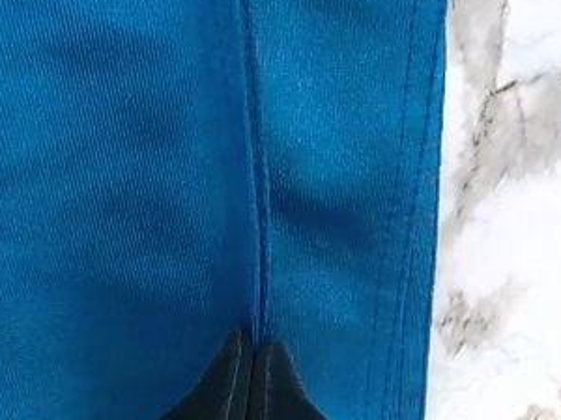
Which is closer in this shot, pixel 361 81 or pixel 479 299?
pixel 361 81

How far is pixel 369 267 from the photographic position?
0.152m

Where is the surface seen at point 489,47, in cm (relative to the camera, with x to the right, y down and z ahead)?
(4.2, -3.2, 14.8)

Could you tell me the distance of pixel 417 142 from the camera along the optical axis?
146mm

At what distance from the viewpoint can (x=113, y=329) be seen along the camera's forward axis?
141mm

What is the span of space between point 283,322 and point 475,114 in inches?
2.29

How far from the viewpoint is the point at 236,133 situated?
5.26 inches

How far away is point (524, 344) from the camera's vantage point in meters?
0.175

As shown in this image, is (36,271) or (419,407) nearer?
(36,271)

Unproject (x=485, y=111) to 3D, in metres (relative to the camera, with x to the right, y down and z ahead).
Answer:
(0.042, -0.020, 0.152)

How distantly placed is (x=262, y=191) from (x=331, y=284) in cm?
2.6

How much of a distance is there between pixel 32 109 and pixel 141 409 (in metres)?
0.063

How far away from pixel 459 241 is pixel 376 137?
1.36 inches

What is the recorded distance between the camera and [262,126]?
0.135 metres

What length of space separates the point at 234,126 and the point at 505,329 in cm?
8.5

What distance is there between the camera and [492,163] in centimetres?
15.6

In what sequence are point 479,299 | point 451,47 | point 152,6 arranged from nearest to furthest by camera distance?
point 152,6 < point 451,47 < point 479,299

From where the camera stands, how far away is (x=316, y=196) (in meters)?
0.142

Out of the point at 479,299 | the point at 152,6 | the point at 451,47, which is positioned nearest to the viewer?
the point at 152,6

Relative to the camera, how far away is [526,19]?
14.8 centimetres

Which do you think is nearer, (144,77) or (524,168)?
(144,77)

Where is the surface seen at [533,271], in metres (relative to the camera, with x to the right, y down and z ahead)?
(0.059, 0.014, 0.169)

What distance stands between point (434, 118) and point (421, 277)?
0.034m
